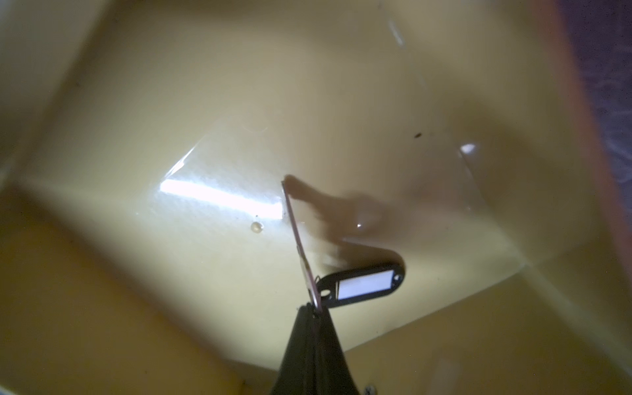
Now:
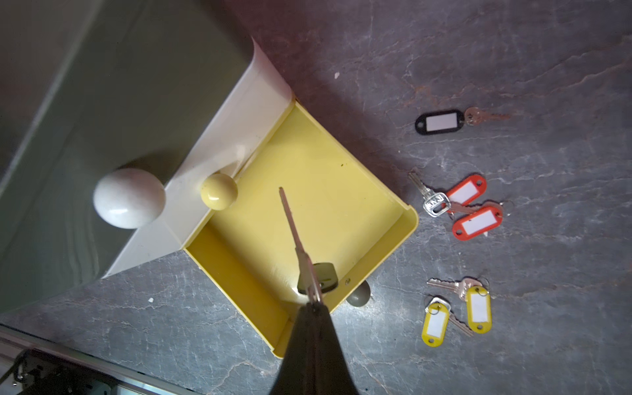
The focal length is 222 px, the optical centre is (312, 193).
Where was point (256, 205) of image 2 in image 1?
[166, 191]
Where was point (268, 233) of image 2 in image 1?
[202, 254]
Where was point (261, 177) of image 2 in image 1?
[176, 124]
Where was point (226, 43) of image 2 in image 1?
moved
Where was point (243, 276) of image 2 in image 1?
[145, 331]
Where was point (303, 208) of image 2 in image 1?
[289, 220]
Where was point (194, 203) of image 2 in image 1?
out of view
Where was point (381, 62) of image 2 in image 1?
out of view
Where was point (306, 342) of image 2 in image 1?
on the gripper
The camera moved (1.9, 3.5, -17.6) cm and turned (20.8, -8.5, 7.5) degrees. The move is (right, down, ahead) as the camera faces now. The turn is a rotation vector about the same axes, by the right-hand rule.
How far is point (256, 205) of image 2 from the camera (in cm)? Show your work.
Same point in image 1: (166, 191)
Lens distortion: small
With the camera's turn undone = (166, 191) rotated by (-20.8, 8.5, -7.5) degrees = (207, 289)
Disparity in y = 289 - 205 = 84 px
Pixels from centre = 289 - 193 = 96 px
Depth = (focal length · move down - pixels from centre · move ahead) / disparity = (222 · 3.5 - 96 · (-17.6)) / 84 = (777 - (-1689.6)) / 84 = 2466.6 / 84 = 29.4 cm
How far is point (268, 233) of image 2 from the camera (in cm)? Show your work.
Same point in image 1: (202, 254)
Lens distortion: small
With the camera's turn undone = (202, 254) rotated by (-20.8, 8.5, -7.5) degrees = (239, 362)
Disparity in y = 362 - 233 = 129 px
Pixels from centre = 362 - 193 = 169 px
Depth = (focal length · move down - pixels from centre · move ahead) / disparity = (222 · 3.5 - 169 · (-17.6)) / 129 = (777 - (-2974.4)) / 129 = 3751.4 / 129 = 29.1 cm
